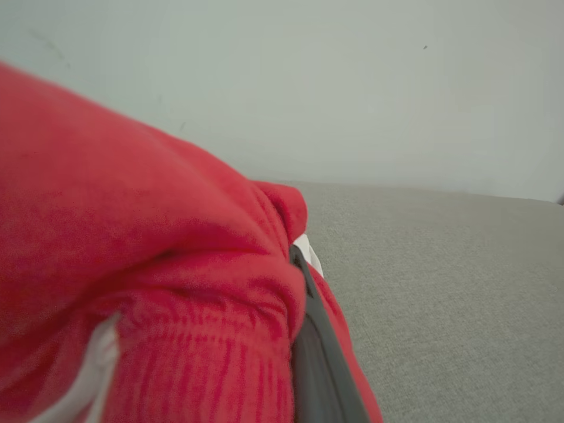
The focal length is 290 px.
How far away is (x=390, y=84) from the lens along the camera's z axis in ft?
1.533

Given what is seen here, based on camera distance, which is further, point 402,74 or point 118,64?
point 402,74

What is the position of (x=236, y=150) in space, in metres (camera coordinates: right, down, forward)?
(-0.076, -0.099, 0.474)

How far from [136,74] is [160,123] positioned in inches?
2.61

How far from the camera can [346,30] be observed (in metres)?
0.409

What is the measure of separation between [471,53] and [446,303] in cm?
43.1

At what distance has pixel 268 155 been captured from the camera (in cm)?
49.4

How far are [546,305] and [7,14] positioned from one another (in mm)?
643

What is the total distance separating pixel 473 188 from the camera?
63.7cm

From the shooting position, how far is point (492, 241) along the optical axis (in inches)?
13.68

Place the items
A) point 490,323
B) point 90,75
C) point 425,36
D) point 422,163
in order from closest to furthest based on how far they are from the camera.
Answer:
point 490,323
point 90,75
point 425,36
point 422,163

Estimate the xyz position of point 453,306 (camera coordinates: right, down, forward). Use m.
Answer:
(0.145, 0.081, 0.234)

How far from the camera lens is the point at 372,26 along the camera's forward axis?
413 millimetres

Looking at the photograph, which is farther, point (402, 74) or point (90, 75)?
point (402, 74)

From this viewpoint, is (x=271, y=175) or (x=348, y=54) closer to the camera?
(x=348, y=54)

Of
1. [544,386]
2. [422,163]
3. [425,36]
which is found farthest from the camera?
[422,163]

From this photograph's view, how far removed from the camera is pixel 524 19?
1.460ft

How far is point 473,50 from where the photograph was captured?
1.510 ft

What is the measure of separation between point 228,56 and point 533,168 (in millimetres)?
694

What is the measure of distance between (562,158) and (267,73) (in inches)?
27.75

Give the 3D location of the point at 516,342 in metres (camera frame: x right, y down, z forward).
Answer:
(0.187, 0.104, 0.214)

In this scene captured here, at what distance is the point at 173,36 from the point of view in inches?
14.46

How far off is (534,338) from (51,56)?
0.582m
